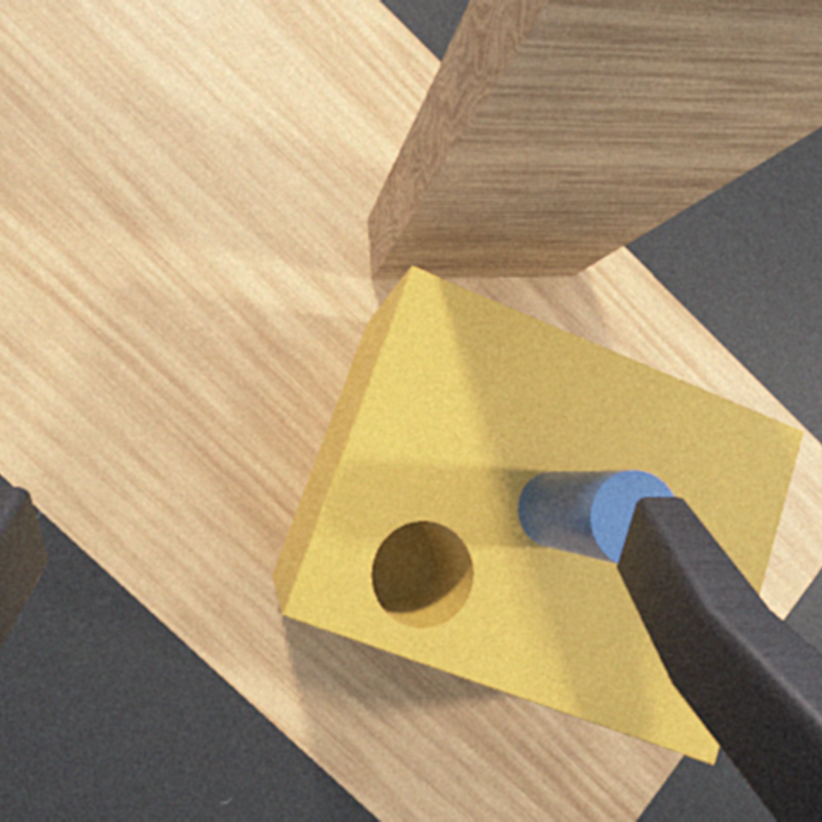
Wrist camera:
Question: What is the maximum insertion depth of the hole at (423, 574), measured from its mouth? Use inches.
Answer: 1.7 inches

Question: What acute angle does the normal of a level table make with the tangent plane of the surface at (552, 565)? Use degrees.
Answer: 90°

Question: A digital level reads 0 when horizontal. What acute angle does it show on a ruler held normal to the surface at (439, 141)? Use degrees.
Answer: 0°

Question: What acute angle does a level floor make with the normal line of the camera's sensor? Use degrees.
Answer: 76°

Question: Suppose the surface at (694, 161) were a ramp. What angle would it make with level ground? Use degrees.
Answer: 90°

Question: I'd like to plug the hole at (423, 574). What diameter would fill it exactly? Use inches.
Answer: 1.2 inches

